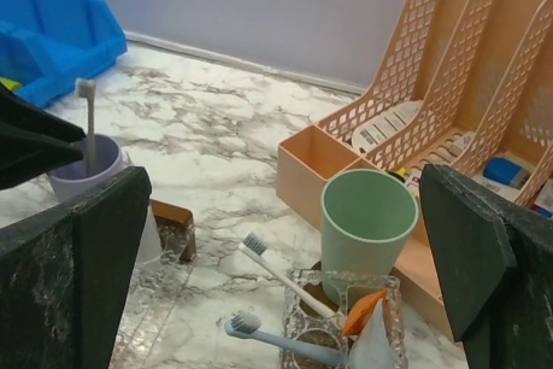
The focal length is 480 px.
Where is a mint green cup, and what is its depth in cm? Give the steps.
Position in the image: (369, 208)
Endpoints: (368, 271), (371, 170)
Span in the image = sqrt((371 - 368)^2 + (271 - 170)^2) = 101 px
Actual span ≈ 9.5 cm
Distance = focal length * actual span / span in the image = 480 * 9.5 / 101 = 45.1 cm
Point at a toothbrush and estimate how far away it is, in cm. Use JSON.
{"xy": [243, 326], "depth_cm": 30.1}
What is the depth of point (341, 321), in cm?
38.3
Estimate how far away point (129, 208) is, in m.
0.130
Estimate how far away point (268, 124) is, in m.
0.745
